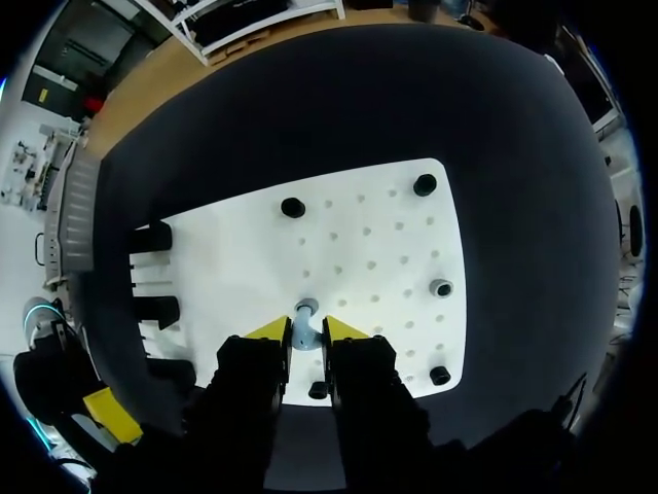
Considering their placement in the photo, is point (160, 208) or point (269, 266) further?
point (160, 208)

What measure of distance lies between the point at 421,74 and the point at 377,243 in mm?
152

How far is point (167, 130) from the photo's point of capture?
7.34 inches

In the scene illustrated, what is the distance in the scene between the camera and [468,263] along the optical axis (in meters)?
0.116

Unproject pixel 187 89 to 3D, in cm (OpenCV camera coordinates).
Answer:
(-16.1, -19.1, 18.9)

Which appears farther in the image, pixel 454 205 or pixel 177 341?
pixel 177 341

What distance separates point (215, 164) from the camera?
0.529 feet

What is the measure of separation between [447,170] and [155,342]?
299mm

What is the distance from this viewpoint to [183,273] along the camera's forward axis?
155 mm

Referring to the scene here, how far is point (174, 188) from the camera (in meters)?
0.171

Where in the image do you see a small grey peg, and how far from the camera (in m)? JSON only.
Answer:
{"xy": [441, 287], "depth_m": 0.108}

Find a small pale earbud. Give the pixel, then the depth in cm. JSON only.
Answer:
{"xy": [305, 310], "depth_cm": 11.9}

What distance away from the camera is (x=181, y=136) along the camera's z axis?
17.7 cm

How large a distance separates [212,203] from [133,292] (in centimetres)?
15.0

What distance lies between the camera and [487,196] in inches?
4.49

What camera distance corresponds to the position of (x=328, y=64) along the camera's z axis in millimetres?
147

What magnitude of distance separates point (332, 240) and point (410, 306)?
63 mm

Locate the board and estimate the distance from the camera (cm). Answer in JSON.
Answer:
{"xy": [370, 237], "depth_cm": 12.7}

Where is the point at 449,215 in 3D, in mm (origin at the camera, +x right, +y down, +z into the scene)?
(84, -15, 117)

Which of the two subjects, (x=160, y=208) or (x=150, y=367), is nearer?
(x=150, y=367)
